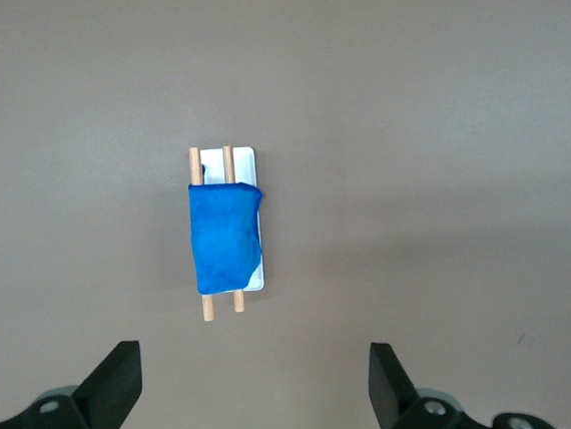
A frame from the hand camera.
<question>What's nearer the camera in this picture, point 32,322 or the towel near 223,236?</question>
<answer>The closer one is the towel near 223,236.</answer>
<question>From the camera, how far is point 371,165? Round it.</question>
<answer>The camera is 65 centimetres from point 371,165.</answer>
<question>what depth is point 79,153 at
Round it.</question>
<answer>64 centimetres or so.</answer>
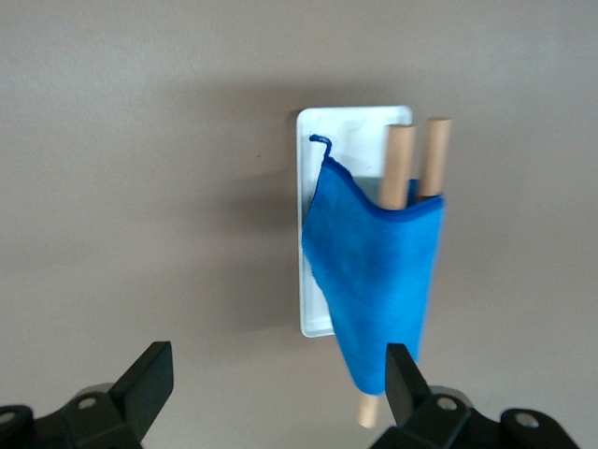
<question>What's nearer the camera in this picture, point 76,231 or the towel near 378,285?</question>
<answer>The closer one is the towel near 378,285.</answer>
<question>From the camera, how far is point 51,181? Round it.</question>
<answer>The camera is 30 centimetres from point 51,181.</answer>
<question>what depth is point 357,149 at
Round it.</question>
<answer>34 centimetres or so.</answer>
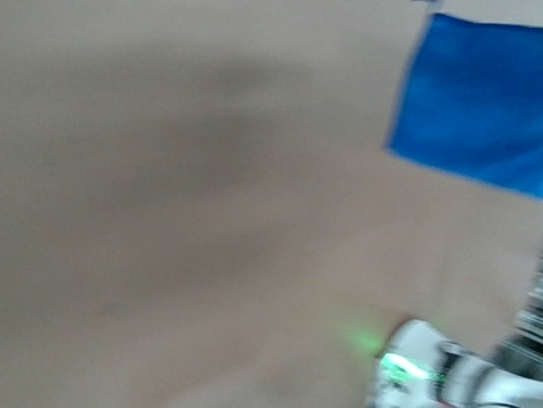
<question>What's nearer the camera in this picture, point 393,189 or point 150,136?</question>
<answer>The closer one is point 150,136.</answer>
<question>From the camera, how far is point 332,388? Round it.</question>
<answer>The camera is 98 centimetres from point 332,388.</answer>
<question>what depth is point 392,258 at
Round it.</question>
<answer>99 centimetres or so.</answer>
